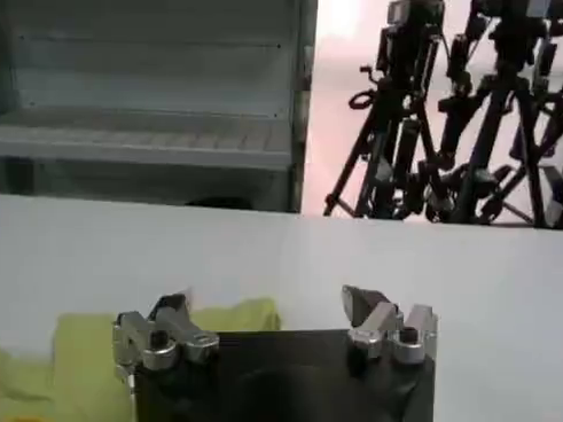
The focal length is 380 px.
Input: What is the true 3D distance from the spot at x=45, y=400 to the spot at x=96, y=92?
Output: 117.6cm
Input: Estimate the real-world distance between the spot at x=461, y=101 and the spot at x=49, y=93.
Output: 119.8cm
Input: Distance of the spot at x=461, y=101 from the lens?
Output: 92.1cm
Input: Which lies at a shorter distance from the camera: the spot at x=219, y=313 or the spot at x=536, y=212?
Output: The spot at x=219, y=313
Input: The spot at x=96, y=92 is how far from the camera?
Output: 117.1cm
